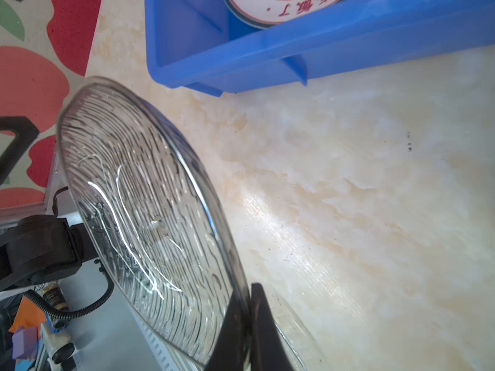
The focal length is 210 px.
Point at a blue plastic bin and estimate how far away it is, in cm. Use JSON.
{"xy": [209, 54], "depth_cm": 13.5}
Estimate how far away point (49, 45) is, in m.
0.41
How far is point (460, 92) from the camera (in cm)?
14.6
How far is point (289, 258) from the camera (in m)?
0.22
